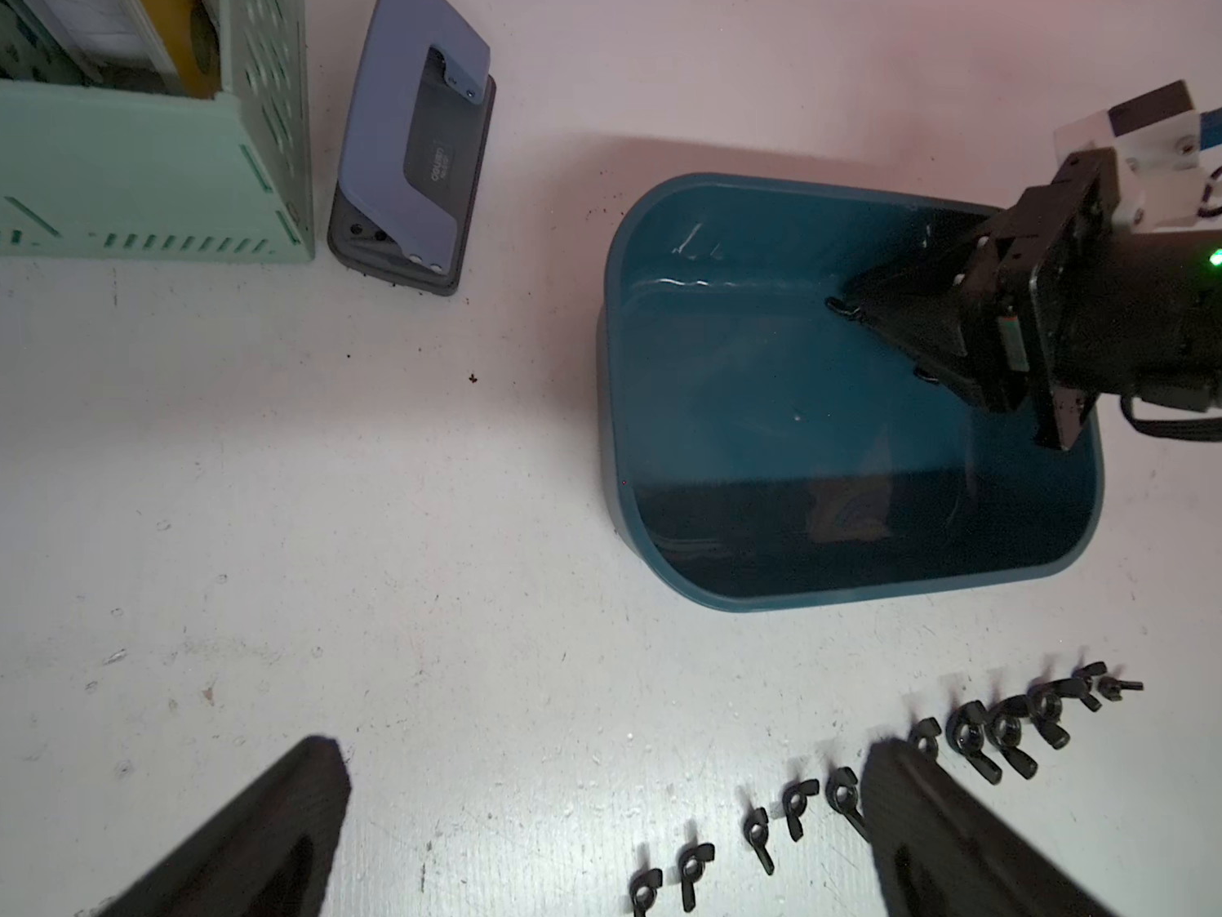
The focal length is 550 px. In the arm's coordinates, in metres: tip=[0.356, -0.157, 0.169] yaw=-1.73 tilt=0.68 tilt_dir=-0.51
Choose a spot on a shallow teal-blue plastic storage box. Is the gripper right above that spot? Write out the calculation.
Shallow teal-blue plastic storage box: at (808, 480)
Where the gripper would land: (507, 643)
Gap right in the picture: about 0.156 m
Gap up in the picture: about 0.072 m
Picture right, in the arm's axes = (cos(yaw), sin(yaw)) = (cos(-1.73), sin(-1.73)) = (-0.159, -0.987)
Picture up, in the arm's axes = (-sin(yaw), cos(yaw)) = (0.987, -0.159)
Move = gap right * picture right + gap up * picture up = 0.156 * (-0.159, -0.987) + 0.072 * (0.987, -0.159) = (0.046, -0.165) m
New position = tip + move = (0.356, -0.157) + (0.046, -0.165) = (0.402, -0.322) m
Distance to move = sqrt(0.046^2 + (-0.165)^2) = 0.171 m
Lined up (within 0.02 m)? 0.171 >= 0.02, so no
